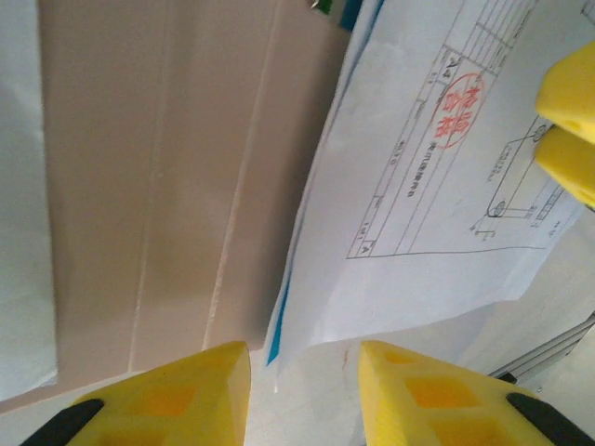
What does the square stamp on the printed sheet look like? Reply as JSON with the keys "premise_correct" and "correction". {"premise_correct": false, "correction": "The stamp on the sheet is round, not square."}
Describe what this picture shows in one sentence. Yellow gripper fingers are near white printed sheets with a technical drawing and a stamp, next to a tan, creased surface.
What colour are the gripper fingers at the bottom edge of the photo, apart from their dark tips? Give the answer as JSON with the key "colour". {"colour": "yellow"}
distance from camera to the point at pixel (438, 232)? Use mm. Somewhere near 153 millimetres.
